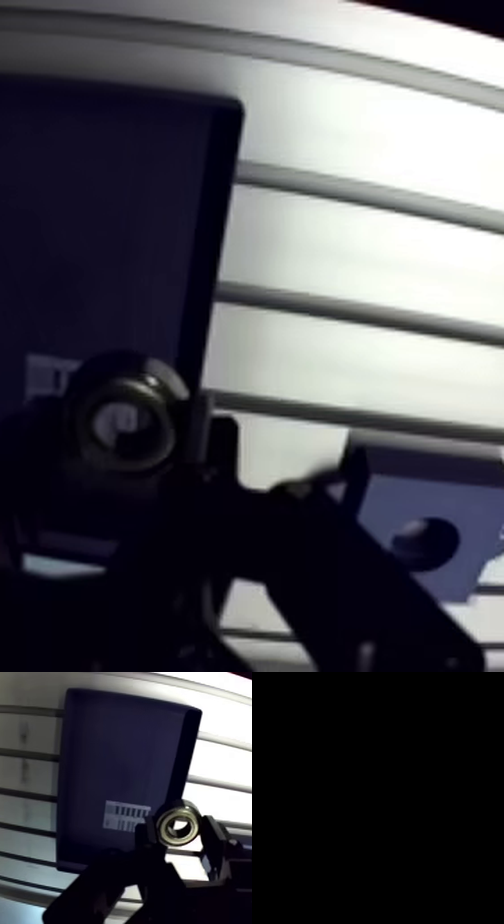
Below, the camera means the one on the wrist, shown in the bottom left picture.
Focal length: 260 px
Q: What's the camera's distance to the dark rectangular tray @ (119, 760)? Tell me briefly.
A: Around 0.265 m.
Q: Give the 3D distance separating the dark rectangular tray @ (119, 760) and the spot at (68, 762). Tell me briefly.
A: 0.054 m
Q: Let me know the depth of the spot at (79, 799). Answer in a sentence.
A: That's 0.284 m.
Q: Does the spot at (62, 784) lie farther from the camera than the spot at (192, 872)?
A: nope
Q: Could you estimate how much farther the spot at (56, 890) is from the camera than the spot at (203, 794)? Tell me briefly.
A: Looks like 0.072 m.
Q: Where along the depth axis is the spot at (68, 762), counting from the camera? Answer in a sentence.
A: The depth is 0.263 m.
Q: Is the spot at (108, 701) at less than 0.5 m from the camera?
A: yep
